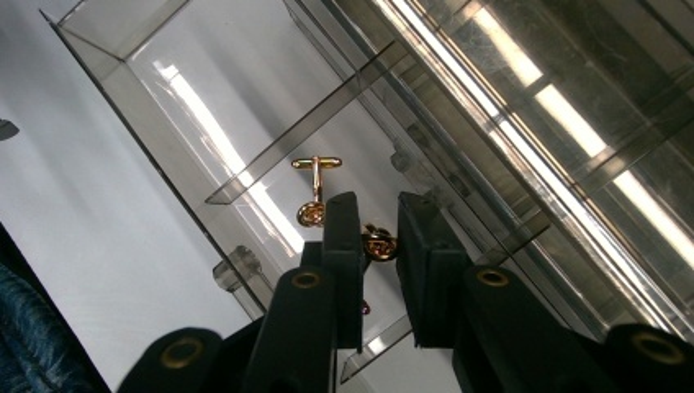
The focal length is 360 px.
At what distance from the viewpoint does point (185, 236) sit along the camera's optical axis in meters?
0.203

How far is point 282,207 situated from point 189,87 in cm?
9.0

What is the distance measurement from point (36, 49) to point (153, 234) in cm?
13.7

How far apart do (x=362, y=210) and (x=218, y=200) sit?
91 mm

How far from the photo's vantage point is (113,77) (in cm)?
12.2

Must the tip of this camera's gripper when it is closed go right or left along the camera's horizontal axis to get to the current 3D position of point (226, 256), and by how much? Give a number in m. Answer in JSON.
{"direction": "left", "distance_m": 0.044}

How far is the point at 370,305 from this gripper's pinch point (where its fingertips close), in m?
0.094

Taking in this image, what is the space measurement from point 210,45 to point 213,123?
4.7 centimetres

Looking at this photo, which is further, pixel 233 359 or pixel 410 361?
pixel 410 361

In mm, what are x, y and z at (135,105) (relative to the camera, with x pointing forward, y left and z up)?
(124, 74, 32)

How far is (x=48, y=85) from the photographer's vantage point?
0.215 meters

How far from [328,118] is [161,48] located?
0.493 ft

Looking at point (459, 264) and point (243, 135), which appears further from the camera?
point (243, 135)

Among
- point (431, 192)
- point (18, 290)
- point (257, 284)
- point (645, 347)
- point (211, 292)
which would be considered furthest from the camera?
point (18, 290)

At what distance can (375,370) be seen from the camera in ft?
0.621

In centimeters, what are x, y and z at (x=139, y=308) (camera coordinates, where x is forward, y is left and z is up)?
(20.3, 11.8, -6.4)

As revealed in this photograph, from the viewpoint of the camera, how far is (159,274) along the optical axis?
0.666 feet

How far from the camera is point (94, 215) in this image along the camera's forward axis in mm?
208

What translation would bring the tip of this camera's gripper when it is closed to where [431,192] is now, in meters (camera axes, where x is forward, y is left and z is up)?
(0.061, -0.032, 0.008)

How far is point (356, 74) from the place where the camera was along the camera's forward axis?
0.110 meters

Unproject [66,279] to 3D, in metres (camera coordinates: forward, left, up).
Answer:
(0.207, 0.164, -0.049)

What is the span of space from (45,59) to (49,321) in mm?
187

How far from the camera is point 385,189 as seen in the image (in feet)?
0.636

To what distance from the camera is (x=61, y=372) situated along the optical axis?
0.785 feet

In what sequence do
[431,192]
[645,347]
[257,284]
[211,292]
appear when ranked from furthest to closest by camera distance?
[211,292] > [431,192] > [257,284] > [645,347]

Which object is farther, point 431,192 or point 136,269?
point 136,269

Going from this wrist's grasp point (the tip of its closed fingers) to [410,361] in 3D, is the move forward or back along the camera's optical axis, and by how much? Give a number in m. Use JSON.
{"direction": "forward", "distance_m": 0.076}
